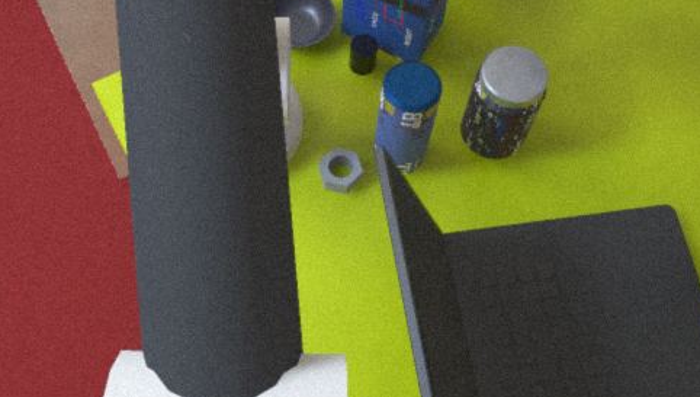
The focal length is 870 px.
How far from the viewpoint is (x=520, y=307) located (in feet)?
2.68

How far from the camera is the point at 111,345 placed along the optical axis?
1.53 m

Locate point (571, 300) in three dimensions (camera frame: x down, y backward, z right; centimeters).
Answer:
(9.5, -82.2, 20.6)

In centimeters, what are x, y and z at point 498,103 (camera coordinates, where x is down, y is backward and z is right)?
(-8.6, -80.0, 13.6)

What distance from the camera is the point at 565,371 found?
79.4 cm

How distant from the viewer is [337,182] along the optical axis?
85.3cm

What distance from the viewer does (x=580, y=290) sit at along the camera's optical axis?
0.83 metres

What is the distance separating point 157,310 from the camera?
0.38 metres

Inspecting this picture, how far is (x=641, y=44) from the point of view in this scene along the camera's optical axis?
960 mm

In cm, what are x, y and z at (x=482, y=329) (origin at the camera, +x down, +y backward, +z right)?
(12.0, -80.7, 12.2)

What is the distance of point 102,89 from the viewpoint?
91.0 centimetres

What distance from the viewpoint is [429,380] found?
0.58m
